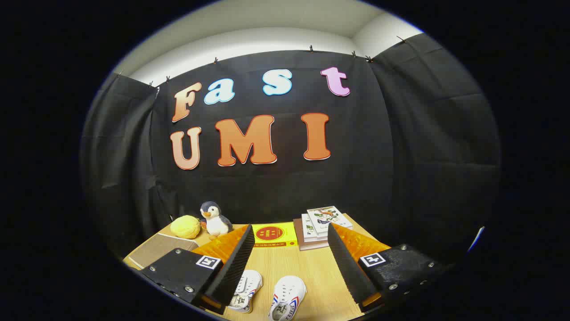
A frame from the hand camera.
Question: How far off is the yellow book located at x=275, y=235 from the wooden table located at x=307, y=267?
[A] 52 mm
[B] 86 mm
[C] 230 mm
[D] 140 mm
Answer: [C]

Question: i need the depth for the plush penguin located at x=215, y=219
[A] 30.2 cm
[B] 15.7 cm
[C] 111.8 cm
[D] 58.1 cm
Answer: [D]

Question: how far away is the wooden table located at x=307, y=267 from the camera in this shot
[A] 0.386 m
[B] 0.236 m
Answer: [A]

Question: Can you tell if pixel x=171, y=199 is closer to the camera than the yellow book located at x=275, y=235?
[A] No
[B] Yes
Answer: [A]

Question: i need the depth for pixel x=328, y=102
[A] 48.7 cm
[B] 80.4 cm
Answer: [B]

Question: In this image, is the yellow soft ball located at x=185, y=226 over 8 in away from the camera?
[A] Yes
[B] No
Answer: [A]

